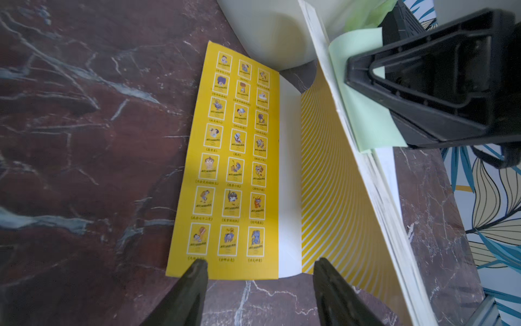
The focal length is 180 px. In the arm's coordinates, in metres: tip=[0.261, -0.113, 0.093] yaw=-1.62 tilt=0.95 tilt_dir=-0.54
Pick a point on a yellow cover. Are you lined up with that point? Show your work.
Yellow cover: at (226, 218)
Spot straight below the gripper: (215, 252)
Error right in the image ≈ 0.008 m
Error up in the image ≈ 0.024 m
Image right, in the arm's axes = (cos(yaw), sin(yaw)) = (cos(-1.62), sin(-1.62)) = (-0.049, -0.999)
Image up, in the arm's axes = (-sin(yaw), cos(yaw)) = (0.999, -0.049)
Move = error right · image right + error up · image up = 0.008 · (-0.049, -0.999) + 0.024 · (0.999, -0.049) = (0.024, -0.009) m
Goal = tip + move = (0.261, -0.113) + (0.024, -0.009) = (0.285, -0.122) m
Distance to move = √(0.024² + (-0.009)²) = 0.026 m
Lined up (within 0.02 m)? 0.026 ≥ 0.02, so no
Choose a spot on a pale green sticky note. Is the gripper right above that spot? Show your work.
Pale green sticky note: at (375, 130)
Spot straight below the gripper: (215, 252)
Error right in the image ≈ 0.050 m
Error up in the image ≈ 0.067 m
Image right, in the arm's axes = (cos(yaw), sin(yaw)) = (cos(-1.62), sin(-1.62)) = (-0.049, -0.999)
Image up, in the arm's axes = (-sin(yaw), cos(yaw)) = (0.999, -0.049)
Move = error right · image right + error up · image up = 0.050 · (-0.049, -0.999) + 0.067 · (0.999, -0.049) = (0.064, -0.053) m
Goal = tip + move = (0.261, -0.113) + (0.064, -0.053) = (0.325, -0.166) m
Distance to move = √(0.064² + (-0.053)²) = 0.083 m
Lined up (within 0.02 m)? 0.083 ≥ 0.02, so no
